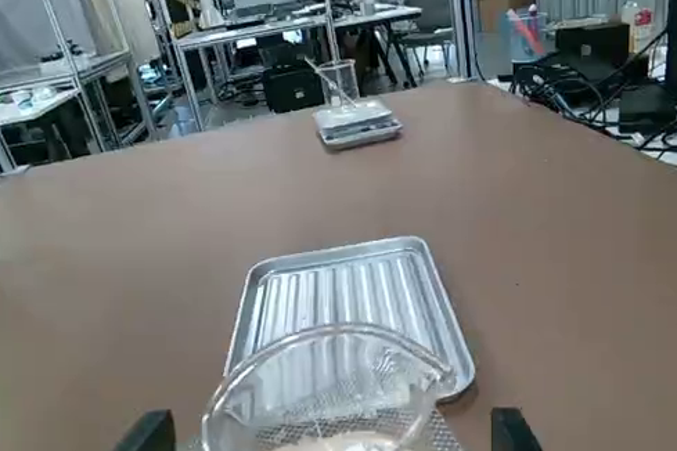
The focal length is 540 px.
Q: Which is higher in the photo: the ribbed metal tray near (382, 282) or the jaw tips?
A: The ribbed metal tray near (382, 282)
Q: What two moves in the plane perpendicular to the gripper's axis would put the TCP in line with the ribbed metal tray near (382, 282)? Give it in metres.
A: 0.023 metres to the right; 0.050 metres down
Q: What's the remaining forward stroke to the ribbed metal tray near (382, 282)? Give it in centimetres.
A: Approx. 38.2 centimetres
